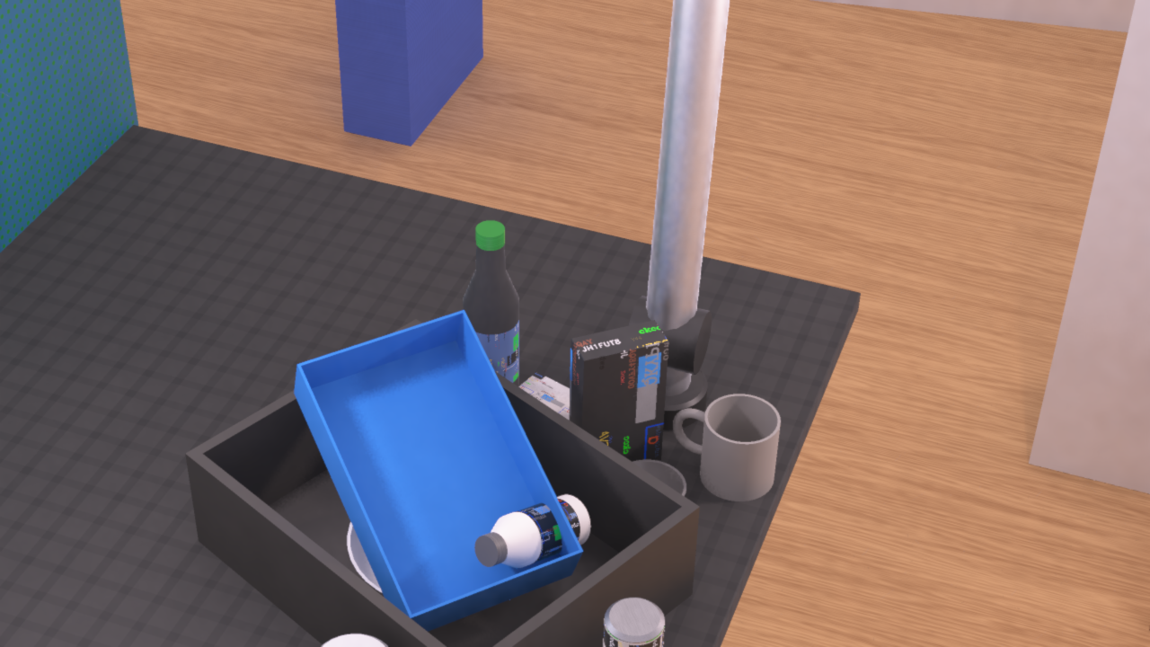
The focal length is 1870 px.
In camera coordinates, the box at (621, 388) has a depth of 191 cm.
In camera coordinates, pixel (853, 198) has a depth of 402 cm.
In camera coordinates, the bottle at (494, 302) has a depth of 195 cm.
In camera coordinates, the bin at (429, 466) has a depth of 181 cm.
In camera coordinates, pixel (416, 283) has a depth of 223 cm.
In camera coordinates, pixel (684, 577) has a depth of 181 cm.
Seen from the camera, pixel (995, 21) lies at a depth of 463 cm.
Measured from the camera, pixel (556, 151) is 414 cm away.
